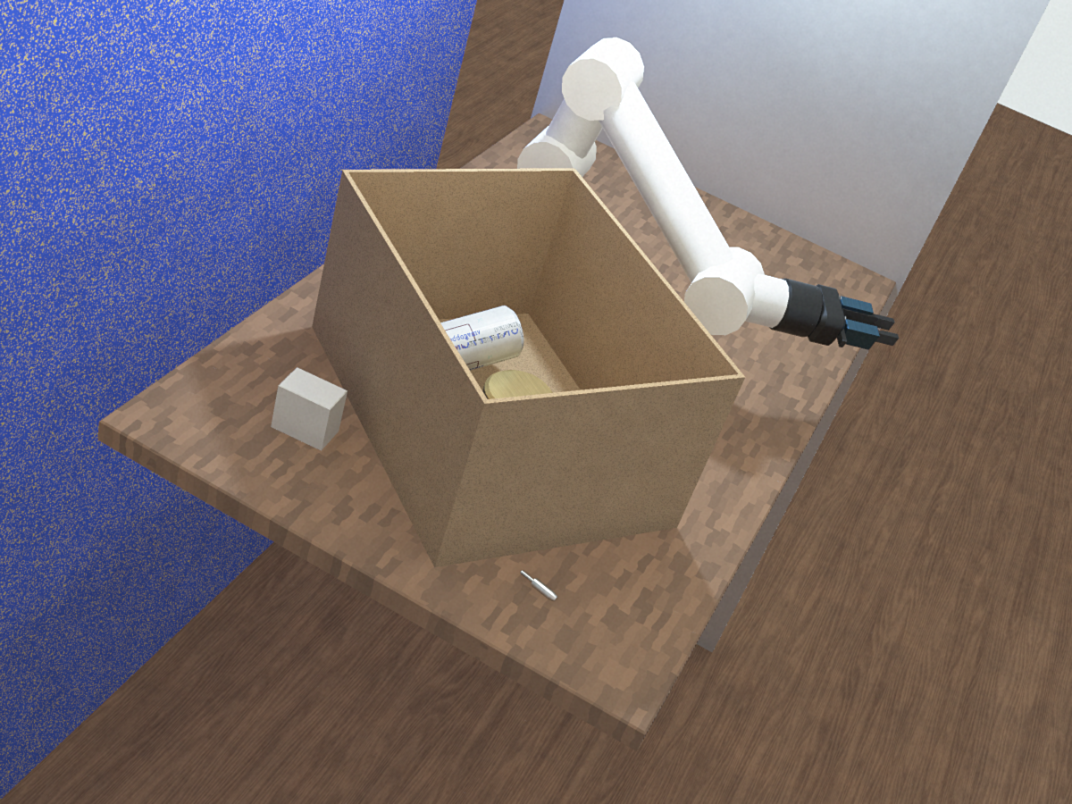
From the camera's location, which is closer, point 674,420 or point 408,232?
point 674,420

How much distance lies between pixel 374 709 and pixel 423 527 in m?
1.030

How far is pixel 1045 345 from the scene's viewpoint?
3935 mm

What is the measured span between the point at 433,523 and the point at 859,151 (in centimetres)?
102.0

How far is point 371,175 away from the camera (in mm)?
1491

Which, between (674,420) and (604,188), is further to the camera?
(604,188)

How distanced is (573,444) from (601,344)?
0.300 meters

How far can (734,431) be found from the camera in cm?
166.7

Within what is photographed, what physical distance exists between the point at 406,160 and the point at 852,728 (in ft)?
4.457

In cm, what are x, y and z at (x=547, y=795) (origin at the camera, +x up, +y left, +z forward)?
(-66.6, -1.9, 225.7)

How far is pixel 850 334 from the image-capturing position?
162.6cm

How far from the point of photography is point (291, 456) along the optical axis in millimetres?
1425

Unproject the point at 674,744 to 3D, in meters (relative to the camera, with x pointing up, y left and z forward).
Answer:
(-0.620, -0.250, 2.412)

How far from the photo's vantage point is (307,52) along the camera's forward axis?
176.4cm

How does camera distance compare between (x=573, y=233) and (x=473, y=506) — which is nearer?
(x=473, y=506)

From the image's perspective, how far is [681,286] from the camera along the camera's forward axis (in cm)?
190.4

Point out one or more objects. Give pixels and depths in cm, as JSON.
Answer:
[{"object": "block", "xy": [308, 408], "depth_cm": 141.6}]

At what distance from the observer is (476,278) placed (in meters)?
1.663
